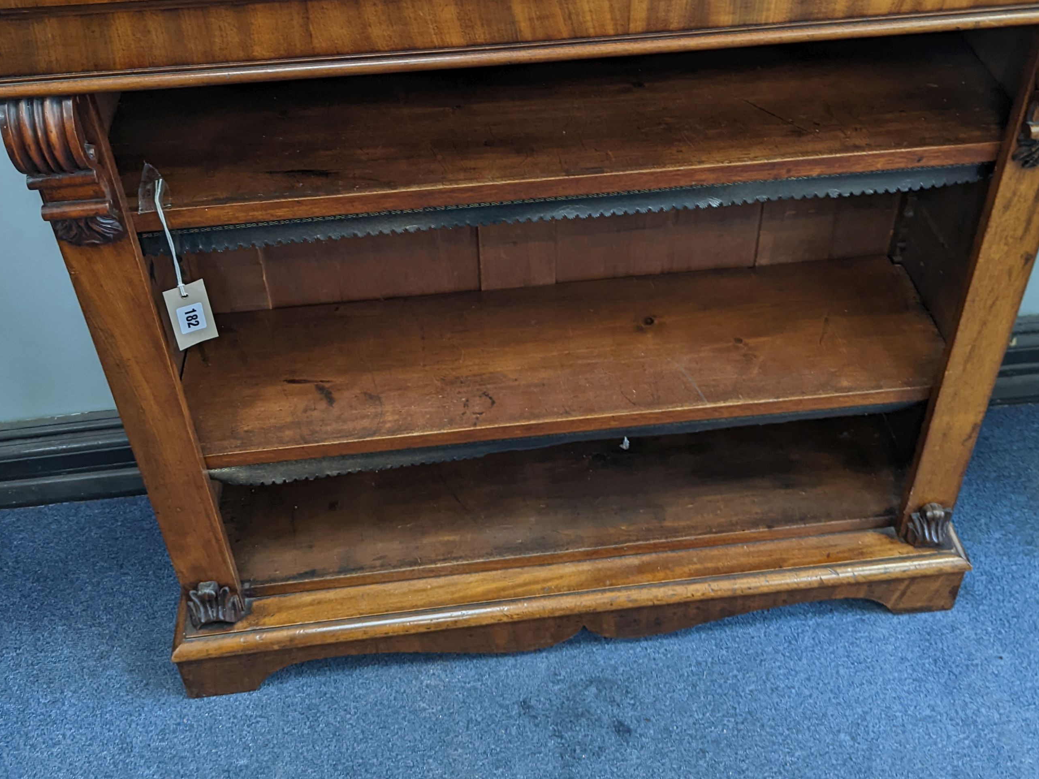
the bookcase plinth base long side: 0.9 metres
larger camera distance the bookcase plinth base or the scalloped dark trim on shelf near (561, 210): The bookcase plinth base
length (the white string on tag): 0.1 metres
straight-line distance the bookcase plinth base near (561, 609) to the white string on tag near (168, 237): 0.6 metres
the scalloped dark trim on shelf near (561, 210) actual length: 0.8 metres
